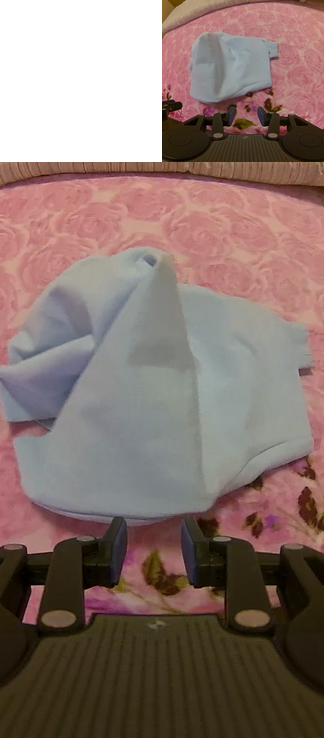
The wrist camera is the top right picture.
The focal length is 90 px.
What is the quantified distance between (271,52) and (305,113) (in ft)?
0.942

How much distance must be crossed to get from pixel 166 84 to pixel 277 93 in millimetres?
724

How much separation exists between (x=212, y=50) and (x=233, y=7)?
538mm

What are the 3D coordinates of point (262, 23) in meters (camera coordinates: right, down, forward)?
(0.108, -0.334, 0.455)

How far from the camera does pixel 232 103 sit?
0.360 m

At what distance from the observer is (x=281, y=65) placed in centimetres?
35.9

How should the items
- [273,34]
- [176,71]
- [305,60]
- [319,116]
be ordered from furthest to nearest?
[176,71] > [273,34] > [305,60] > [319,116]

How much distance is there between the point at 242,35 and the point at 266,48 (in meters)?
0.165

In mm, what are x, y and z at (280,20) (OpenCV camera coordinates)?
(218, -368, 434)

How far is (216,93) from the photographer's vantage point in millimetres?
296

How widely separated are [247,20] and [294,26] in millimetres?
284

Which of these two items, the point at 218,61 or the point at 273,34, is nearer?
the point at 218,61

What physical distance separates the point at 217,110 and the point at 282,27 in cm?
53.1

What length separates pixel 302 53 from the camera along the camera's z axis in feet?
1.151

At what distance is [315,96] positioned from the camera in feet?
0.936

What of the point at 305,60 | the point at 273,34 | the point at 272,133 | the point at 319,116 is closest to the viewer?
the point at 272,133

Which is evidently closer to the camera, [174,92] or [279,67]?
[279,67]

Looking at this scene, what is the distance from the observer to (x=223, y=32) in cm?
49.5

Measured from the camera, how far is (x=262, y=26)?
17.71 inches

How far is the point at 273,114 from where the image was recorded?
90mm

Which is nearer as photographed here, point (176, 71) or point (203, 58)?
point (203, 58)

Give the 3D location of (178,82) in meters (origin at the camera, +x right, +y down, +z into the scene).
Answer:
(-0.407, 0.004, 0.480)

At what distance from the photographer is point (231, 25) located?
0.504 metres
